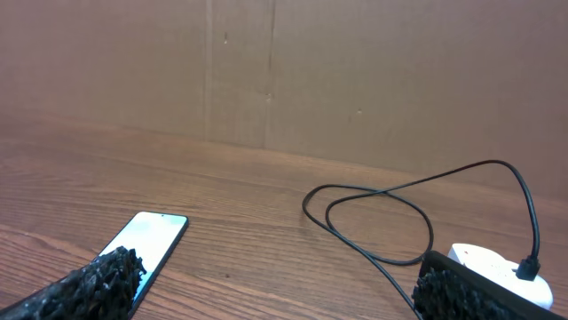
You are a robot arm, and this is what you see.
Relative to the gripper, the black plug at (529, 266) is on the right.
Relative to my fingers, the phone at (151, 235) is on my left.
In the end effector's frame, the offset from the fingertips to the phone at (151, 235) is 16.6cm to the left, 16.7cm down and 21.6cm forward.
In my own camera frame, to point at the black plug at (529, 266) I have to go down.
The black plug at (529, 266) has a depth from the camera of 26.7cm.
